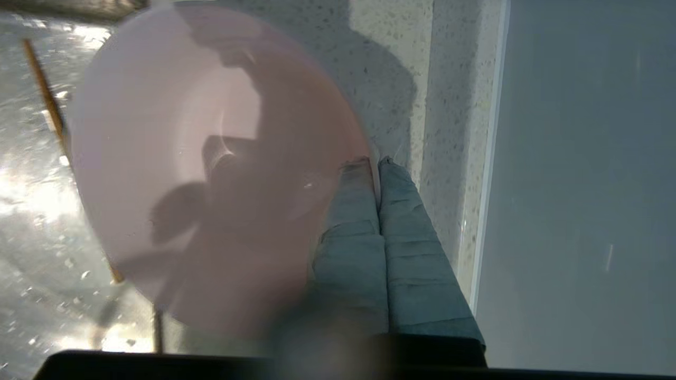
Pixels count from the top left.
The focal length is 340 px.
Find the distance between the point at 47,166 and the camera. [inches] 12.7in
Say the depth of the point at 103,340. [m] 0.360m
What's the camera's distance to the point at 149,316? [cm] 37.0cm
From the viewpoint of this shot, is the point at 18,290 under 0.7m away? yes
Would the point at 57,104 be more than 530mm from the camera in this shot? no
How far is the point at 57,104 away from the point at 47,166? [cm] 6.0cm
